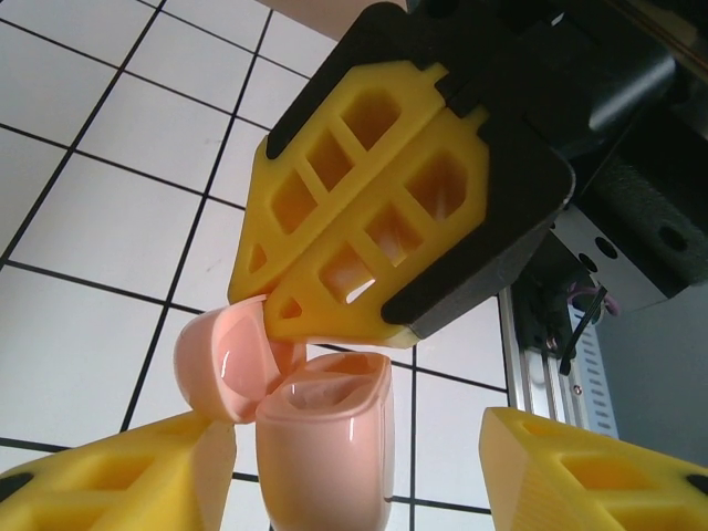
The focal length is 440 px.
I want to know how far the point at (x=459, y=332) is from the point at (x=41, y=73).
[a] 60.6 centimeters
[b] 41.0 centimeters
b
I want to know how far the point at (x=465, y=108) is from the point at (x=417, y=401).
[a] 136.5 centimeters
[b] 14.9 centimeters
[c] 31.2 centimeters
[d] 65.2 centimeters
c
I want to know how far the point at (x=69, y=342) is from the point at (x=343, y=91).
[a] 26.2 centimeters
[b] 41.0 centimeters
a
Say the depth of the point at (x=41, y=73).
[a] 10.2 centimeters
[b] 18.6 centimeters
[c] 62.7 centimeters
[d] 34.2 centimeters
d
Is the point at (x=69, y=342) nearer the camera than the point at (x=417, y=401) is?
[a] No
[b] Yes
b
